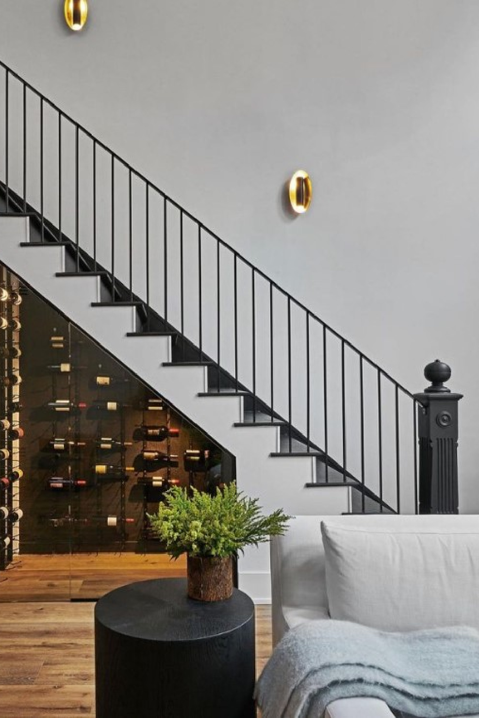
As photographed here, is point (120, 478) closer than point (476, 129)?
Yes

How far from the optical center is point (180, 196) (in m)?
5.00

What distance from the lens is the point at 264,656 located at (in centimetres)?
296

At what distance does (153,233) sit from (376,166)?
1868 millimetres

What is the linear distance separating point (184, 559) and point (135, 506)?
17.3 inches

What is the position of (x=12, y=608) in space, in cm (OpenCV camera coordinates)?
(-132, 145, 365)

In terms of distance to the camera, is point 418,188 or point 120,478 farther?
point 418,188

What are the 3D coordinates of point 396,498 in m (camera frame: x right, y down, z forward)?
(1.22, 1.08, 4.87)

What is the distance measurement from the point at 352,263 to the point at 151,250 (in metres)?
1.62

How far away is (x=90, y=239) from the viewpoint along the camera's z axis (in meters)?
4.97

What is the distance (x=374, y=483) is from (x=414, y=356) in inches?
42.3

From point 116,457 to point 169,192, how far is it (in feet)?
7.41

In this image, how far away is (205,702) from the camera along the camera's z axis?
5.84 feet

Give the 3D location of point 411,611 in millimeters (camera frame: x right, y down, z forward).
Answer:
(537, 789, 1957)

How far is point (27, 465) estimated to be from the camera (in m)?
3.83

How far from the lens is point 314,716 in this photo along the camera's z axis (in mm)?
1560

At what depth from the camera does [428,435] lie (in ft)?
12.1

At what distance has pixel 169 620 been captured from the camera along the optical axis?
6.14 feet

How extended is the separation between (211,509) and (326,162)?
374 cm

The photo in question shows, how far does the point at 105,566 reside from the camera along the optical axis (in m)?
3.84

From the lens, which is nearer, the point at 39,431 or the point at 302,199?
the point at 39,431
